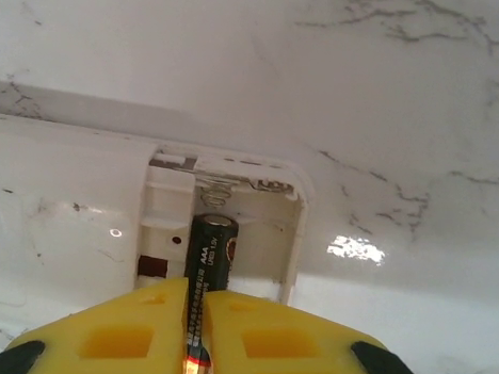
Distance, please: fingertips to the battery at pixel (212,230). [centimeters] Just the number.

1.6

